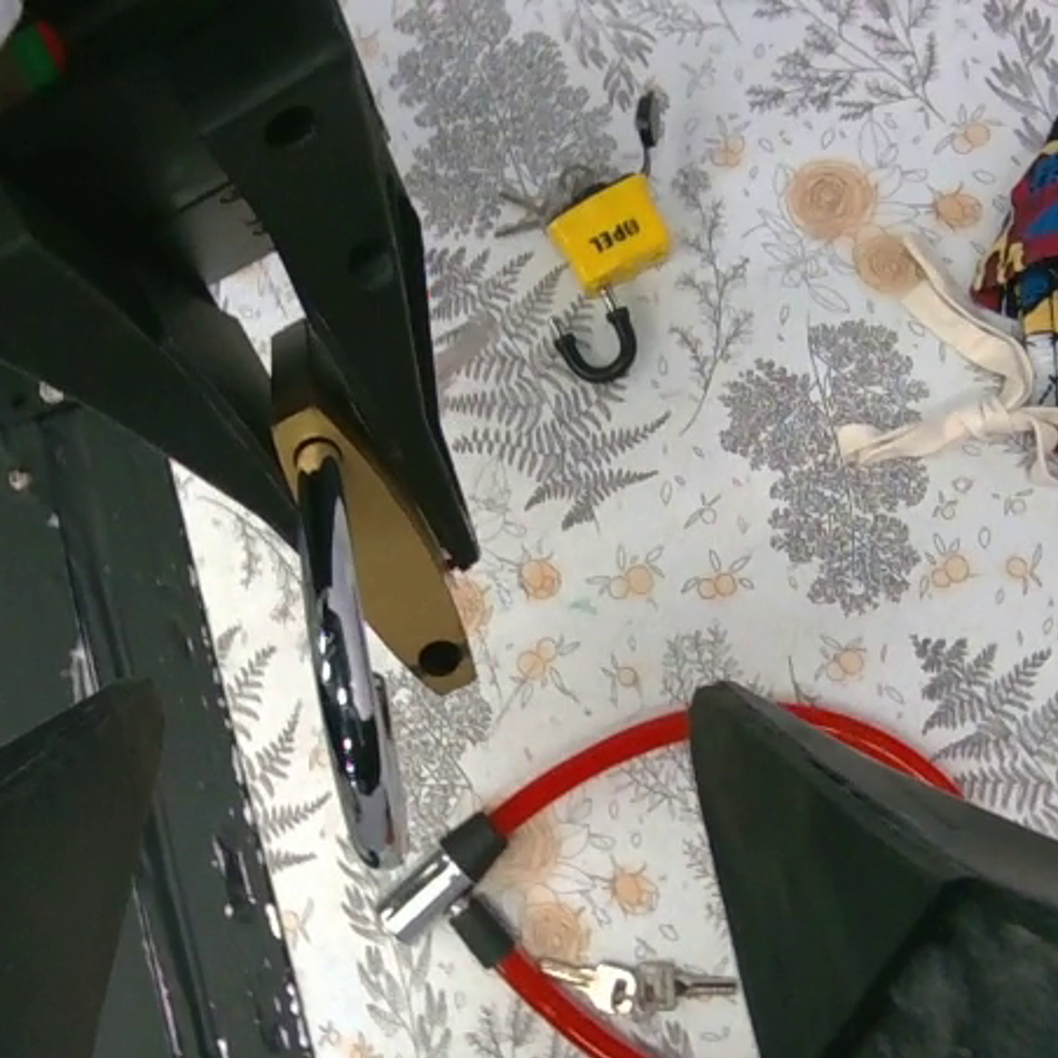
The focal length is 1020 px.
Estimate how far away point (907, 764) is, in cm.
41.0
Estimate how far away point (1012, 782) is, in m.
0.41
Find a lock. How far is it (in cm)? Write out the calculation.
Location: (609, 232)
Edges: (567, 256), (659, 210)
Apparent span = √((659 - 567)² + (256 - 210)²) = 103 px
Physical span ≈ 4.4 cm
Distance from the camera = focal length × physical span / apparent span = 1020 × 4.4 / 103 = 43.6 cm
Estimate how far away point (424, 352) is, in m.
0.19
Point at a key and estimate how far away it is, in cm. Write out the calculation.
Location: (665, 984)
Edges: (635, 990), (720, 976)
Apparent span = √((720 - 635)² + (990 - 976)²) = 86 px
Physical span ≈ 3.5 cm
Distance from the camera = focal length × physical span / apparent span = 1020 × 3.5 / 86 = 41.5 cm
